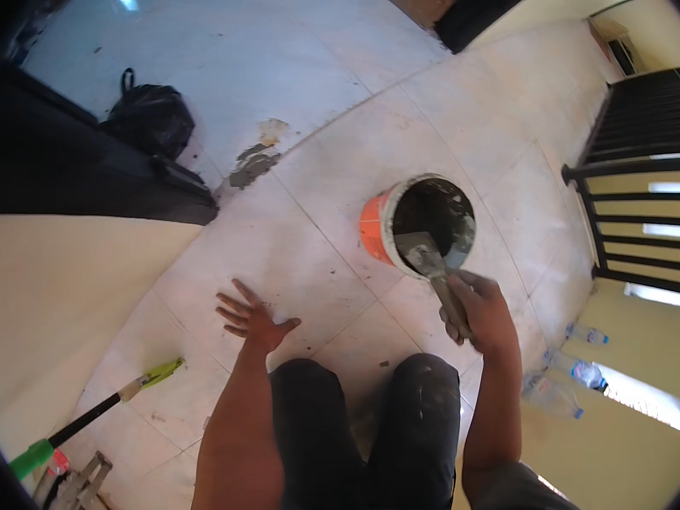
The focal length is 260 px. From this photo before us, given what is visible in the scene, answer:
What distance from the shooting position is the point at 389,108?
1.870 feet

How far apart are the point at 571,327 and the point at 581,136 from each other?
2.893ft

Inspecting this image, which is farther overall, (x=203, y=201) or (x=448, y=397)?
(x=448, y=397)

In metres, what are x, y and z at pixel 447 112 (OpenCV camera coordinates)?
(0.289, -0.390, 0.600)

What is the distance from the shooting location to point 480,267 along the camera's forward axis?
64.4 cm

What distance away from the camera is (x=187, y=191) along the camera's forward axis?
1.129 ft

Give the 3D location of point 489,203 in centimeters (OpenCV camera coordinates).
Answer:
(42.2, -14.6, 65.0)

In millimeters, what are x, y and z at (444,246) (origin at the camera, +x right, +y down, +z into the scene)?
(218, -18, 520)

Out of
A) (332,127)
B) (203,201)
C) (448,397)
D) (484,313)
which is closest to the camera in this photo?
(484,313)

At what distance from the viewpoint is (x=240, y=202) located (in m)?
0.53

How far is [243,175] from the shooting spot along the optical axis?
515 mm

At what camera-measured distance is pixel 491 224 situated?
0.65 metres

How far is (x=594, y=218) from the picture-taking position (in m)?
0.68

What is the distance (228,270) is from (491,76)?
0.97m

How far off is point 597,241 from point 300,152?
1.20m

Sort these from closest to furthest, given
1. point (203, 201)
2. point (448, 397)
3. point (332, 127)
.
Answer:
point (203, 201), point (448, 397), point (332, 127)

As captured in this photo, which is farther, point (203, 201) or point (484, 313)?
point (203, 201)

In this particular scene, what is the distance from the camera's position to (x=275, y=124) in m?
0.51

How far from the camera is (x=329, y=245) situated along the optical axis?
1.899 feet

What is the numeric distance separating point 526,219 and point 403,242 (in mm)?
577

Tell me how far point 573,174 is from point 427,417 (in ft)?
3.19

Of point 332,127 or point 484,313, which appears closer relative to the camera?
point 484,313

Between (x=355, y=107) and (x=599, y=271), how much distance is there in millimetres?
1256
